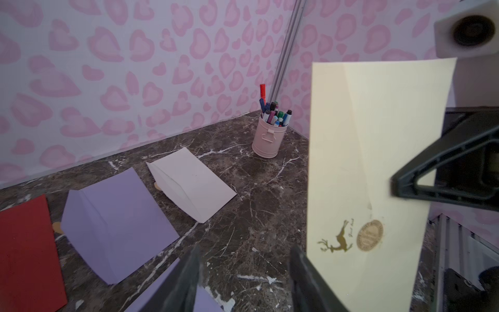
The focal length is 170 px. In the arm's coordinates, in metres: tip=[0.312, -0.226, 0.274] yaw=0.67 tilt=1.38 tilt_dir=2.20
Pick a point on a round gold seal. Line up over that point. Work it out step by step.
Round gold seal: pixel (369, 234)
Spot straight below the gripper: below the picture
Offset right in the picture ≈ 0.096 m
Offset up in the picture ≈ 0.023 m
Picture right, in the arm's axes = (cos(yaw), sin(yaw)) = (cos(0.67), sin(0.67)) = (0.784, 0.621)
Picture up, in the arm's axes = (-sin(yaw), cos(yaw)) = (-0.621, 0.784)
Move = offset right · picture right + offset up · picture up = 0.096 · (0.784, 0.621) + 0.023 · (-0.621, 0.784) = (0.061, 0.078) m
Goal = tip + move = (0.312, -0.226) + (0.061, 0.078) = (0.373, -0.148) m
Length of the move = √(0.061² + 0.078²) = 0.099 m
Lined up already (within 0.02 m)? 0.099 ≥ 0.02, so no
